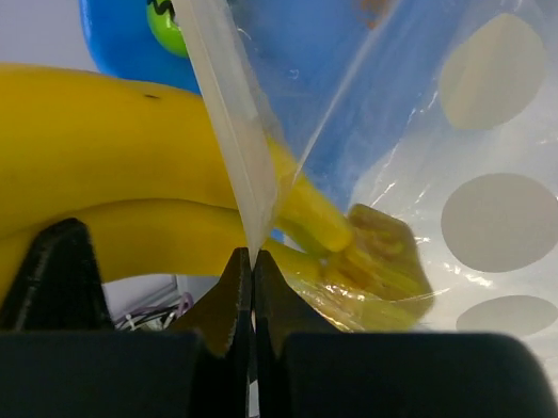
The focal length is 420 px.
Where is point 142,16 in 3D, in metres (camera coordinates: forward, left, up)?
(0.383, 0.129, 0.182)

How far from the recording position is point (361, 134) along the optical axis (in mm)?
283

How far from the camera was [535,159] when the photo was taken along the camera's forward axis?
254mm

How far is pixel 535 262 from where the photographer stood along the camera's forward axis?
0.275 m

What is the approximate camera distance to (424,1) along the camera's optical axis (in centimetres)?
24.2

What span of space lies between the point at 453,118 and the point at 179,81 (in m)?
0.234

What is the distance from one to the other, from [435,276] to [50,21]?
48.1cm

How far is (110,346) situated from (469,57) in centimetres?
26.7

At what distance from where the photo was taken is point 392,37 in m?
0.256

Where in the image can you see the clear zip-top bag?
(489, 155)

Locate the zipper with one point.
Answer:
(217,80)

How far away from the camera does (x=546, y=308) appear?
283 millimetres

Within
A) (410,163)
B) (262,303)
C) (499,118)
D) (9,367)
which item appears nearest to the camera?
(9,367)

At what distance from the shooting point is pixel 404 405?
0.100 feet

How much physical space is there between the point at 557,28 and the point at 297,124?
0.153 m

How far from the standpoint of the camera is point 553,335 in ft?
0.941

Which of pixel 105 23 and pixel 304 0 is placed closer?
pixel 304 0

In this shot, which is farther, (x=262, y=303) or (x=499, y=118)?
(x=499, y=118)

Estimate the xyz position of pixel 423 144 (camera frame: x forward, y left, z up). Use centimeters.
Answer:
(27.4, -9.3, 4.2)
